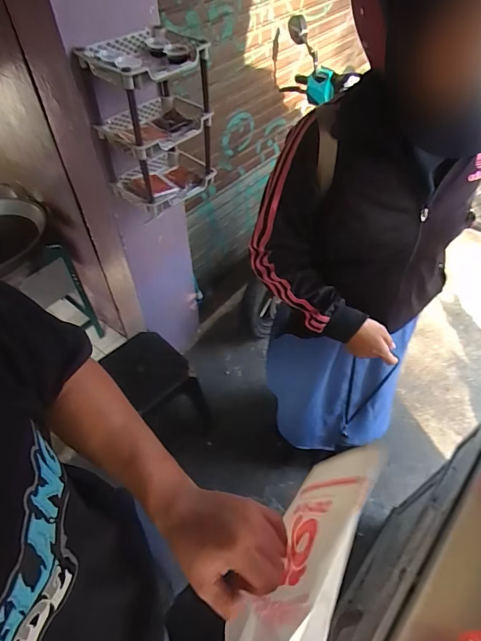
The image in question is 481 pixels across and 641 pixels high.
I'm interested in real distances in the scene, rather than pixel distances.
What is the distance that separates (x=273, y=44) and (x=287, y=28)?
0.067 meters

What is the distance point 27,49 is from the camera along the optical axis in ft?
2.766

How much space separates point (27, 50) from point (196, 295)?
992 millimetres

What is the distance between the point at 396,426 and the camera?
1.614 m

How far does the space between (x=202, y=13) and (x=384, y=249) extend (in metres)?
0.907

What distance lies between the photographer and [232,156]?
170.5 cm

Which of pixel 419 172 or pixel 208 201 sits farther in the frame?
pixel 208 201

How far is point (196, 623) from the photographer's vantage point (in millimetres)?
1192

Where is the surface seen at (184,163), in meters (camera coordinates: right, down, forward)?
(-0.157, -0.440, 1.126)

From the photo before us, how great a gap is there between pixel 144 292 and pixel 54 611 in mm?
1104

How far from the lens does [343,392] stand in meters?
1.069

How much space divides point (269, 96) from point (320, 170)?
1.201 meters

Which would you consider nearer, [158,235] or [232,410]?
[158,235]

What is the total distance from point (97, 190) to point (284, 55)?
3.204 feet

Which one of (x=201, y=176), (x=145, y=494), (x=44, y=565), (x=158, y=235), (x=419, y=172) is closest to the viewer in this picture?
(x=44, y=565)

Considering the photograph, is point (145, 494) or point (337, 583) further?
point (145, 494)

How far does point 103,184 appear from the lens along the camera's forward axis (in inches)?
41.21

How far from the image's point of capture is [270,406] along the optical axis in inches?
63.51

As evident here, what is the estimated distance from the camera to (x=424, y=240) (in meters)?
0.708

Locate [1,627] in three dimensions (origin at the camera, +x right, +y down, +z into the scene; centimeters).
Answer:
(-14.3, 18.3, 24.0)

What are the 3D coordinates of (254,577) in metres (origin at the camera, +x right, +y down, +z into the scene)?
(0.013, 0.241, 0.378)

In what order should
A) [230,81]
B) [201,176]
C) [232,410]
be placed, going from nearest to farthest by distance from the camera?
[201,176], [230,81], [232,410]

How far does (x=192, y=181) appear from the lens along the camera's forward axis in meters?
1.133
